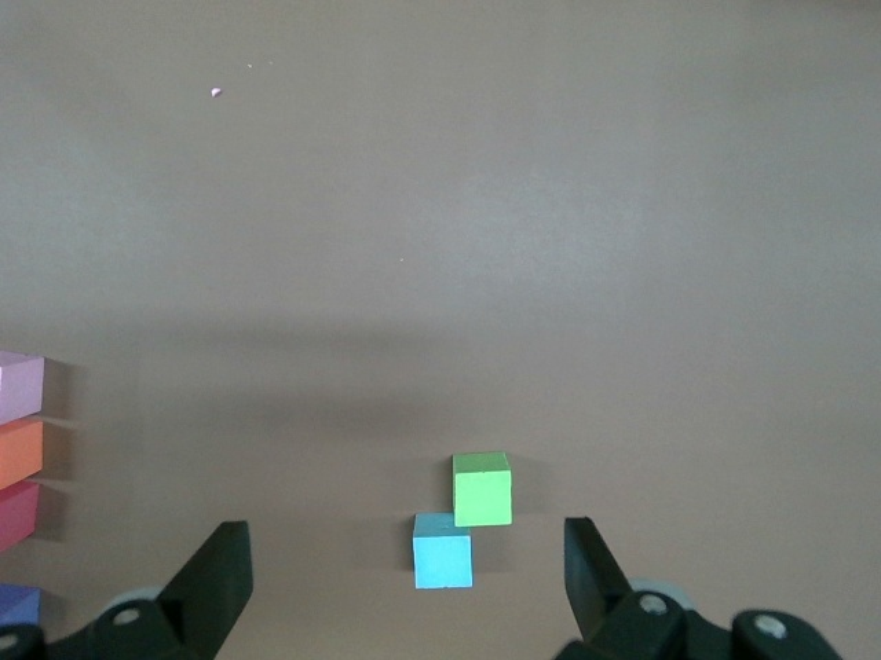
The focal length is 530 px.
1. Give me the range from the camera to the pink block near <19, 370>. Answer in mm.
567mm
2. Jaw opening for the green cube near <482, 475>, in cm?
6.1cm
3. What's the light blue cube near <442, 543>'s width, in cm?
6.2cm
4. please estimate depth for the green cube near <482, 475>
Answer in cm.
55.7cm
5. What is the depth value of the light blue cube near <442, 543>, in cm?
56.6cm
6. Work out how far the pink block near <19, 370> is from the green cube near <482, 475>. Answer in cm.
50.7cm
